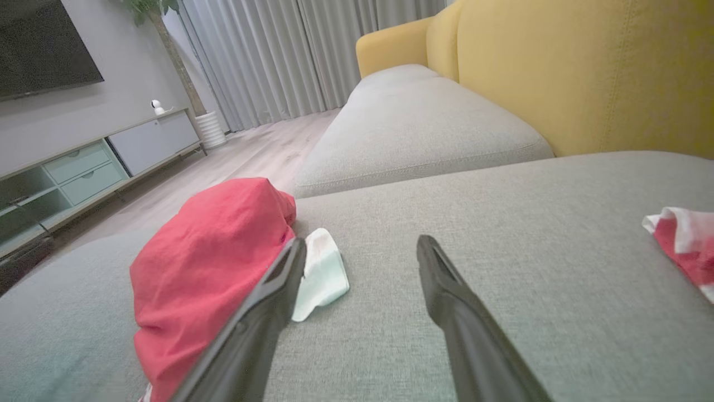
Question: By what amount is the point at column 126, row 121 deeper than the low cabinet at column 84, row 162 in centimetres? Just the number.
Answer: 62.0

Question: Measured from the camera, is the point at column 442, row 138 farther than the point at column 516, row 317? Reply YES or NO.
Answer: YES

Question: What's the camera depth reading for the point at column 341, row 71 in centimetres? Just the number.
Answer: 331.9

